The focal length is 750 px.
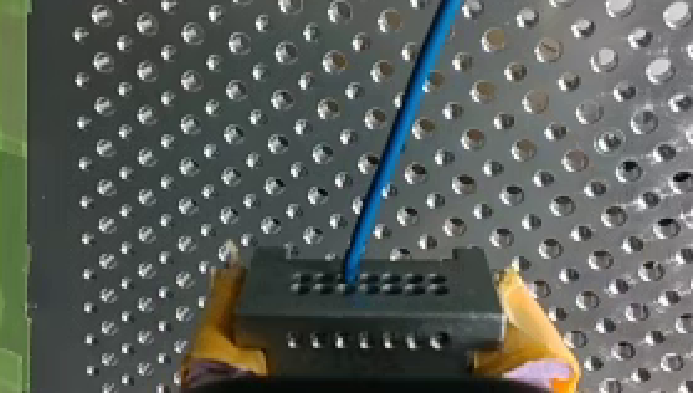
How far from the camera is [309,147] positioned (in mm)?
316

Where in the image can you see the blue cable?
[425, 68]

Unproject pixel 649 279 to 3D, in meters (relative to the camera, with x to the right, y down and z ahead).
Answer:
(0.124, 0.034, 0.305)

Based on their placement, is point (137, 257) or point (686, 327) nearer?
point (686, 327)

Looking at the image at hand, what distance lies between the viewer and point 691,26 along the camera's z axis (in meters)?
0.261

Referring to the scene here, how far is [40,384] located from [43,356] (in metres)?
0.020

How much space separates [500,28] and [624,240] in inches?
3.92

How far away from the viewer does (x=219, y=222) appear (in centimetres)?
34.3

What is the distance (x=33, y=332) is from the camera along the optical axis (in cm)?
40.0

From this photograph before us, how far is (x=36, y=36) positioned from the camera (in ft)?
1.065

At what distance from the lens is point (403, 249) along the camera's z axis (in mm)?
329

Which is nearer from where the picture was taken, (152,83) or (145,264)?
(152,83)

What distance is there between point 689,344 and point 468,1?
170 mm

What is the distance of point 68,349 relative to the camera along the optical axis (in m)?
0.400

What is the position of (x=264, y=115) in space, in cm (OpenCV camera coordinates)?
(-3.5, -3.4, 31.5)

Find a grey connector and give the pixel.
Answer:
[368, 292]

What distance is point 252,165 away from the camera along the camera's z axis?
1.074ft

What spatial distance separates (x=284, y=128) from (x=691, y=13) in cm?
16.0

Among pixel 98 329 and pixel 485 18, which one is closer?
pixel 485 18
